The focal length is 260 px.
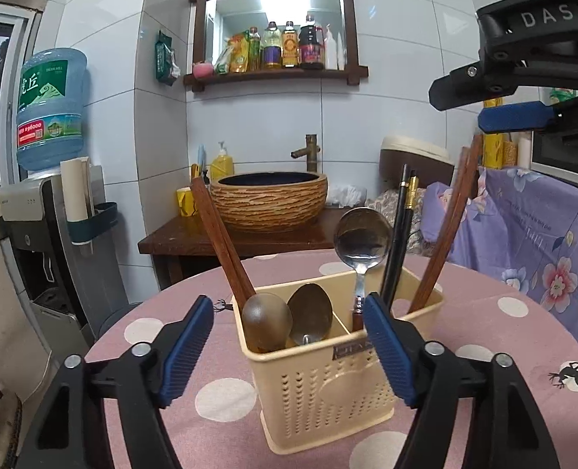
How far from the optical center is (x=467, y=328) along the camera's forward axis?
316mm

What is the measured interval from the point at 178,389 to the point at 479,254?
2.554ft

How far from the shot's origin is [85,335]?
0.589 meters

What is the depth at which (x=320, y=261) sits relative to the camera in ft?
1.890

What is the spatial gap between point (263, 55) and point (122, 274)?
1.003m

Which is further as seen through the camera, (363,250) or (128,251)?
(128,251)

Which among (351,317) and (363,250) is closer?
(363,250)

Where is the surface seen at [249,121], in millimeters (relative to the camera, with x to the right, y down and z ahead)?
(-166, -471, 1011)

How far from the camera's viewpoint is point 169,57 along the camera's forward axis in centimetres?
69.1

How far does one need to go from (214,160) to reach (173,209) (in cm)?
26.6

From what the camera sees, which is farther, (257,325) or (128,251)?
(128,251)

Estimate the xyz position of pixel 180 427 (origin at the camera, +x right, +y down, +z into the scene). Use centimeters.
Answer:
(-11.3, 20.2, 19.9)

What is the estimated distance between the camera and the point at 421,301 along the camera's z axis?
174 millimetres

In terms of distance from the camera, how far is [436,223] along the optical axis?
0.620 m

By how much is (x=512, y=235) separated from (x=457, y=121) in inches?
23.97

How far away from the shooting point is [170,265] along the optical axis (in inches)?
29.43

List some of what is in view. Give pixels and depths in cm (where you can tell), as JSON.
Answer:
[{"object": "steel spoon", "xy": [362, 238], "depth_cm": 18.9}, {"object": "pink dotted round table", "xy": [219, 445], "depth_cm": 18.4}, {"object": "cream utensil caddy", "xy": [330, 386], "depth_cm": 14.8}, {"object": "woven basin", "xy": [268, 199], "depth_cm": 68.1}, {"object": "water dispenser", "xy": [45, 216]}]

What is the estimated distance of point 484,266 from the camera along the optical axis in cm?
59.1
